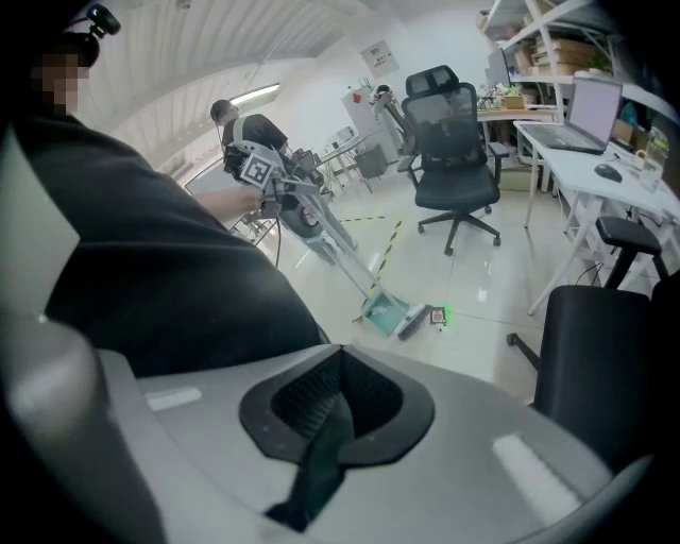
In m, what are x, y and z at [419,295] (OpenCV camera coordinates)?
(0.505, 0.180, 0.994)

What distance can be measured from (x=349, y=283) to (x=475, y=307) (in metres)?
0.968

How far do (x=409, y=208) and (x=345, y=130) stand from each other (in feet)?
7.948

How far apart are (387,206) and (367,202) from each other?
1.456ft

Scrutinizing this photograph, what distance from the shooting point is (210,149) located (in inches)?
127.31

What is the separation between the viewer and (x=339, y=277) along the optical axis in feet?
4.985

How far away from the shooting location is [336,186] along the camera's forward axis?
3.495 m

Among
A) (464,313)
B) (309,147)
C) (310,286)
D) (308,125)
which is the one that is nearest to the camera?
(464,313)

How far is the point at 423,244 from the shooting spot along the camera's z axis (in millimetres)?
1229

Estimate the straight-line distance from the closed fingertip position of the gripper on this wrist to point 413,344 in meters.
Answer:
0.917

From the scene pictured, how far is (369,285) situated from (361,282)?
0.084 metres

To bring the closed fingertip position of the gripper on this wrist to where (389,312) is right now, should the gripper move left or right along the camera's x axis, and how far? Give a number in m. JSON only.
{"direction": "right", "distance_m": 0.319}

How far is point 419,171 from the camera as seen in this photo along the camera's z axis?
2.000m

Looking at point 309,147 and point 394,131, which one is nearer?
point 394,131

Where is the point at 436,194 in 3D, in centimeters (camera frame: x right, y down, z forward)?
(56.3, -44.4, 83.7)

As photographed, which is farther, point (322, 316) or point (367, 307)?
point (322, 316)

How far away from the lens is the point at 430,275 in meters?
1.032

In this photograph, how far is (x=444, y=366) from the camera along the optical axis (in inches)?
26.41

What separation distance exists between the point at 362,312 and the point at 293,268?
1.303 metres

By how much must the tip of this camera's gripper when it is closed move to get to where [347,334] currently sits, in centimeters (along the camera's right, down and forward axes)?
(4.6, 41.6, 99.4)

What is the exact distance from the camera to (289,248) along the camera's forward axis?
8.516 ft

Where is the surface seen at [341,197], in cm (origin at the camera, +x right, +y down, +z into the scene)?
(-1.8, -135.1, 287.7)

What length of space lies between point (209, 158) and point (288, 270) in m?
4.712

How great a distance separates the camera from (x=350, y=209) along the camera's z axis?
2.323 meters

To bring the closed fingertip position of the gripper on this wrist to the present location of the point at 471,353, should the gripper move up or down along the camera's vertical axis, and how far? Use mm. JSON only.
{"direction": "down", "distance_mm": 378}

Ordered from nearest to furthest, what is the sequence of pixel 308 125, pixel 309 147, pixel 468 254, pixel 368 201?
pixel 468 254, pixel 368 201, pixel 308 125, pixel 309 147

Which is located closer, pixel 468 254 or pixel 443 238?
pixel 468 254
